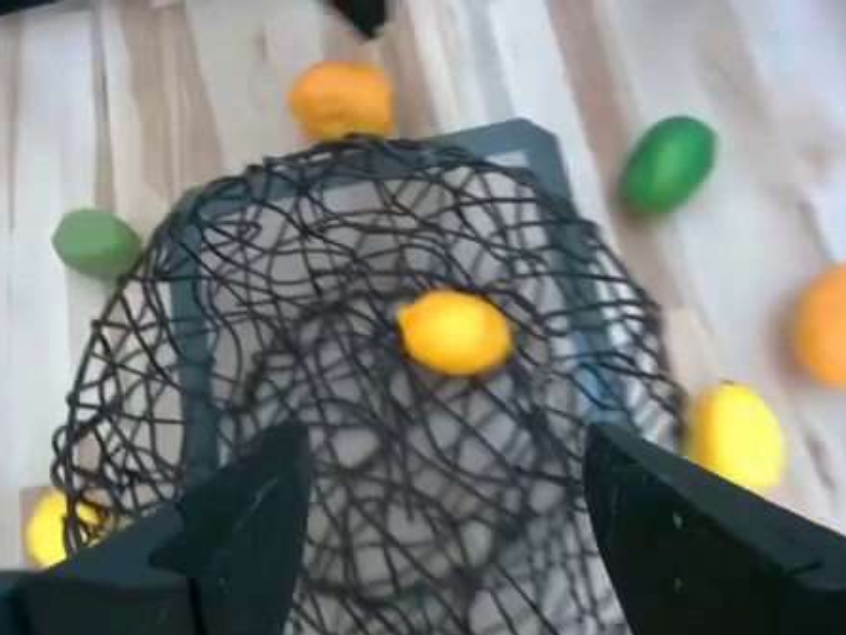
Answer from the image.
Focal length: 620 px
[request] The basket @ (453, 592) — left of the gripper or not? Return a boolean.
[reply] false
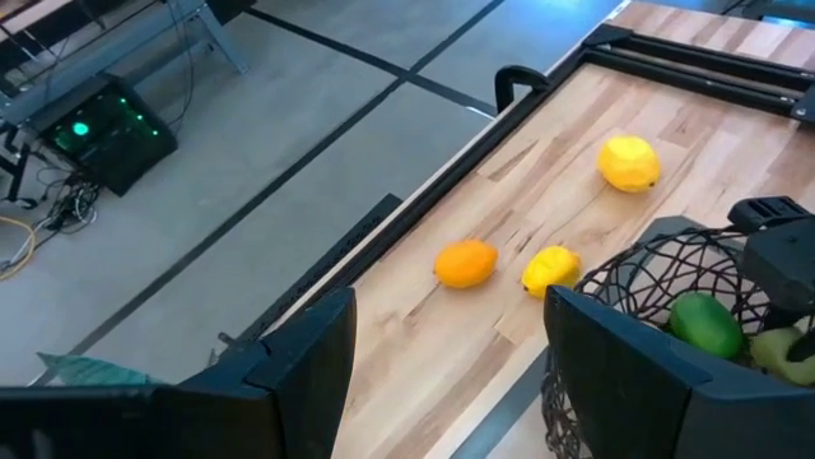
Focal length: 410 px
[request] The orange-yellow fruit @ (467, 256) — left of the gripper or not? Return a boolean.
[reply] false
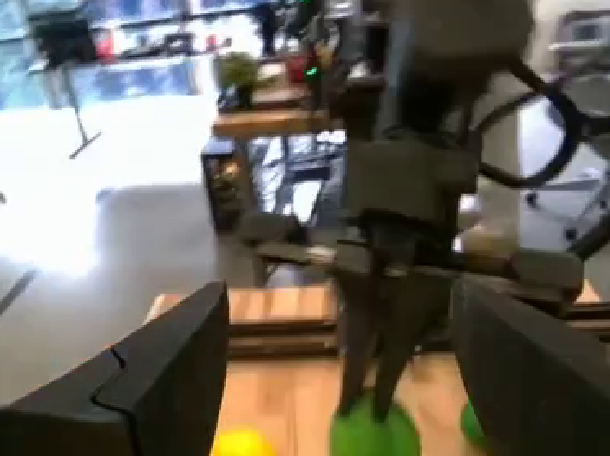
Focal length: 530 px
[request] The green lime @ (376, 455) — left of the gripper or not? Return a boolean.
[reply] false
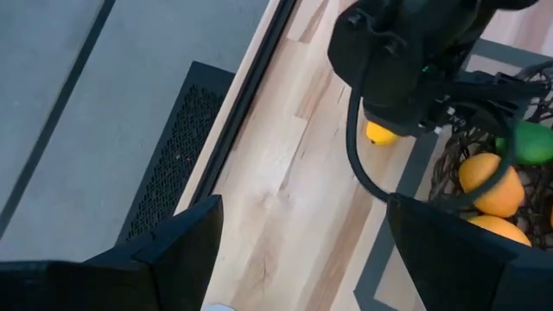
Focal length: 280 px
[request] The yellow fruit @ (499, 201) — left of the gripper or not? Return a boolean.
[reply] false
